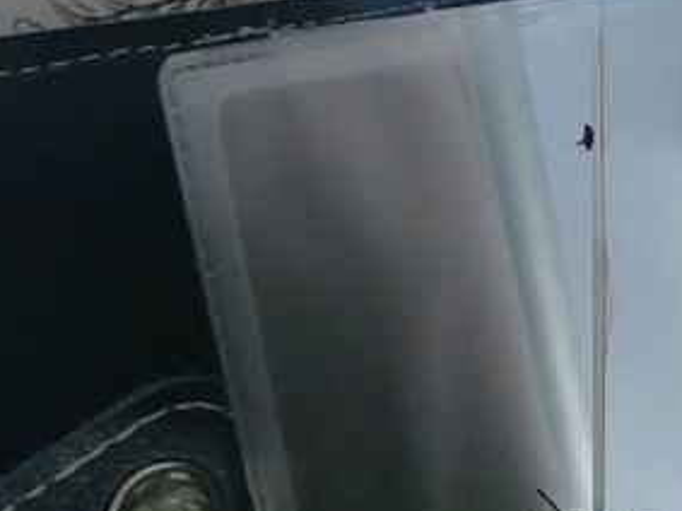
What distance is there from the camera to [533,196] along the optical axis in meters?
0.145

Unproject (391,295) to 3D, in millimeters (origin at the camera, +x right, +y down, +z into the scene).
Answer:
(6, 4, 116)

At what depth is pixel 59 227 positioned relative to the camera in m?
0.106

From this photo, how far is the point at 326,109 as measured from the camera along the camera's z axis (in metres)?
0.111

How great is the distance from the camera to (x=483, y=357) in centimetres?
13.0

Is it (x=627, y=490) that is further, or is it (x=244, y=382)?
(x=627, y=490)

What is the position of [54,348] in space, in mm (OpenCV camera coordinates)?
(-26, 8, 105)

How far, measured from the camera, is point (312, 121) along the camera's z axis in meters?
0.108

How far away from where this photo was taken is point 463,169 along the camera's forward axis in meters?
0.132

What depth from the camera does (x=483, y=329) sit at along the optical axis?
0.430 ft

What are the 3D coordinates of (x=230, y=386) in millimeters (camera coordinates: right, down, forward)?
(-9, 12, 98)

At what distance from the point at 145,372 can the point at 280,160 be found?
0.99 inches

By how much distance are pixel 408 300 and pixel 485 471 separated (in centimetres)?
2.5

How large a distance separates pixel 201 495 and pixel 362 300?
0.026 meters

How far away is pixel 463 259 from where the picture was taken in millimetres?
130

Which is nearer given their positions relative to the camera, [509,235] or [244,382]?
[244,382]

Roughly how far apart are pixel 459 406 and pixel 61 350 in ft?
0.146

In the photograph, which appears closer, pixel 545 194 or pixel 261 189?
pixel 261 189

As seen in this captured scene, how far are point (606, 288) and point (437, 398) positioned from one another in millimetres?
44

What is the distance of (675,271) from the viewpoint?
0.162 meters

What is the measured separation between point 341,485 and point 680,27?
0.328 ft
